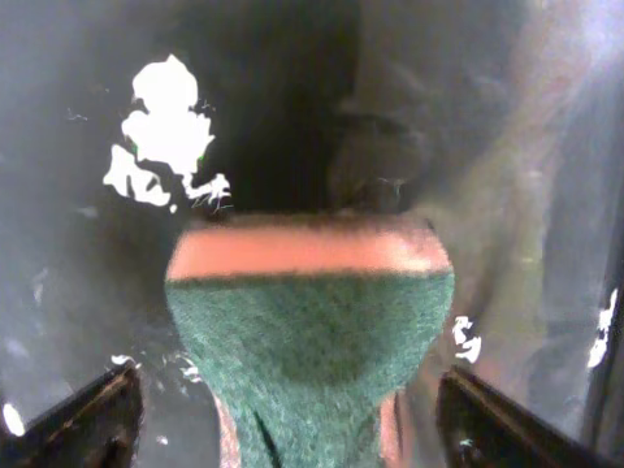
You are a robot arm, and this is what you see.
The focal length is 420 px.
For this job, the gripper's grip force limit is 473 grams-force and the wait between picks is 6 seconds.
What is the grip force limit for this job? The grip force limit is 473 grams-force.
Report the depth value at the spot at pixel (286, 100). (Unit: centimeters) From the viewpoint of this photo, the spot at pixel (286, 100) is 9.0 centimeters away.
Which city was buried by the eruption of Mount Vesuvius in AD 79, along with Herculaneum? Pompeii
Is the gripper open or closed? The gripper looks open, with its two dark fingers spread apart.
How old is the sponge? I can't tell the sponge's age from this photo.
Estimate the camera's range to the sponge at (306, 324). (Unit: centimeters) The distance between the lens and the sponge at (306, 324) is 7.7 centimeters.
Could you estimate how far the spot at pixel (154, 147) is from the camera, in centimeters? The camera is separated from the spot at pixel (154, 147) by 9.0 centimeters.
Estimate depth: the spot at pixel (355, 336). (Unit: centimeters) The depth of the spot at pixel (355, 336) is 7.8 centimeters.
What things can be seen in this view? A green and pinkish-orange sponge, a dark shiny surface with bright reflections, and two blurry dark gripper fingers are in view.
